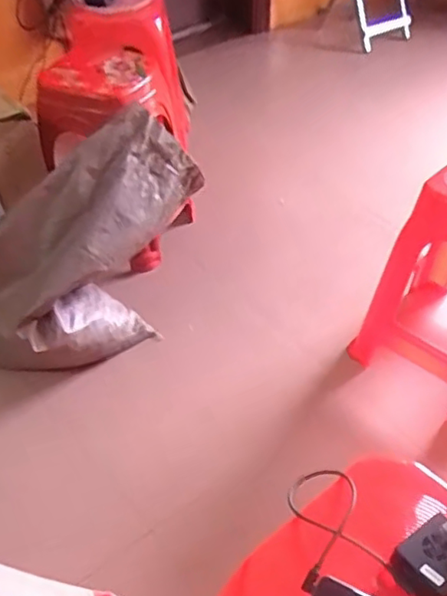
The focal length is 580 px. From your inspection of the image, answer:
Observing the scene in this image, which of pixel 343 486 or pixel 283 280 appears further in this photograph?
pixel 283 280

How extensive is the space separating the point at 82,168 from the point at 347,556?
41.19 inches

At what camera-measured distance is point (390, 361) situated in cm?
139.8

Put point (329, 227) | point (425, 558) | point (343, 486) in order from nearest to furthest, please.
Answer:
point (425, 558), point (343, 486), point (329, 227)

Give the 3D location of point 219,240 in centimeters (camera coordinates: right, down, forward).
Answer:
(-0.5, -16.5, 202.4)

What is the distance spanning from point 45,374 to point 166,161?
58.4 centimetres

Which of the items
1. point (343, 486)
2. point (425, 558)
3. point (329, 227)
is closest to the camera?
point (425, 558)

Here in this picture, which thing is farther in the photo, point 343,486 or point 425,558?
point 343,486

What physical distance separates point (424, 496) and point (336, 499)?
10.9 centimetres

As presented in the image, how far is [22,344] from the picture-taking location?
4.291 ft

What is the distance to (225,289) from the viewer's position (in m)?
2.023

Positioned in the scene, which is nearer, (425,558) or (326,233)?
(425,558)

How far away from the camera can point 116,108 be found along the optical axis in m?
1.522

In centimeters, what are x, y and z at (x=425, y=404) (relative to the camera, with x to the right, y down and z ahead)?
(48.5, 26.0, 134.3)

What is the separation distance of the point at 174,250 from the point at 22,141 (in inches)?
26.14

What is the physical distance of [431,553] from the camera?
583mm

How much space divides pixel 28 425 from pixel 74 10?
1235 mm

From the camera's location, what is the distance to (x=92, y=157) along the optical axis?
1391mm

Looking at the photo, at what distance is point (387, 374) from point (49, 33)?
152.2 cm

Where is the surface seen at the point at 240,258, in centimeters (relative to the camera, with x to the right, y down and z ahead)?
(6.4, -10.6, 201.9)

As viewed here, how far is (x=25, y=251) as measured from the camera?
137.6 cm

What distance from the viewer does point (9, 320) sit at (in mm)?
1286

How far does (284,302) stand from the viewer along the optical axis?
1.999 m
